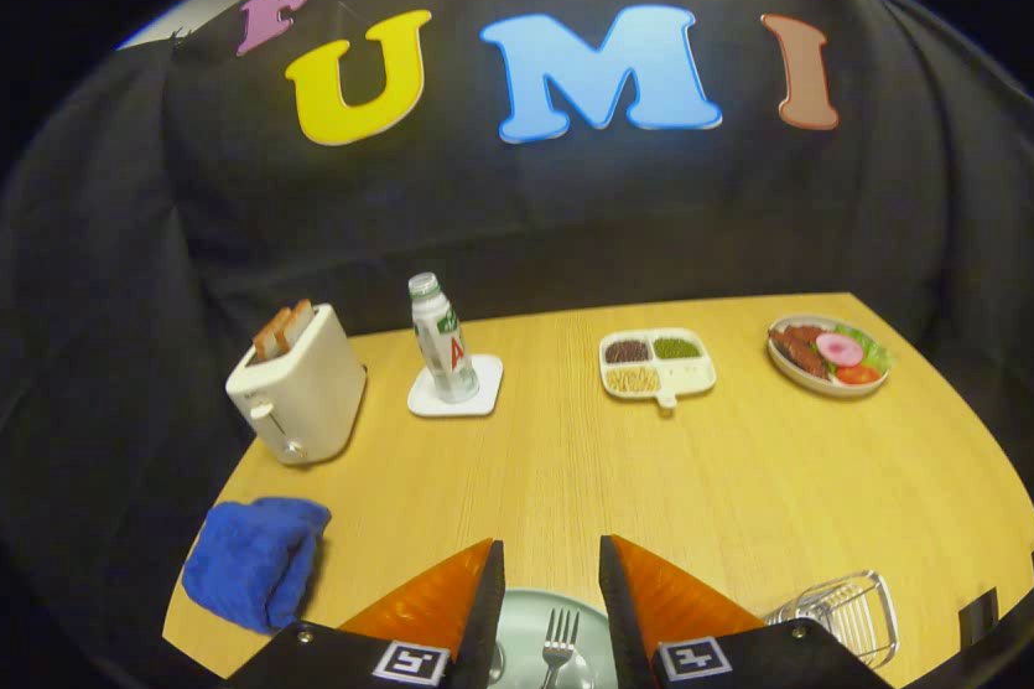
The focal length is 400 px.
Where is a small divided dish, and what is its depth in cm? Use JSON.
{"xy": [640, 376], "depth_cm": 50.9}
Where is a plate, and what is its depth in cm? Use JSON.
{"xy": [845, 390], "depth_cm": 41.9}
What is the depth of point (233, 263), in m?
0.567
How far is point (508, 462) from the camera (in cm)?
42.8
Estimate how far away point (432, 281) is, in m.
0.431
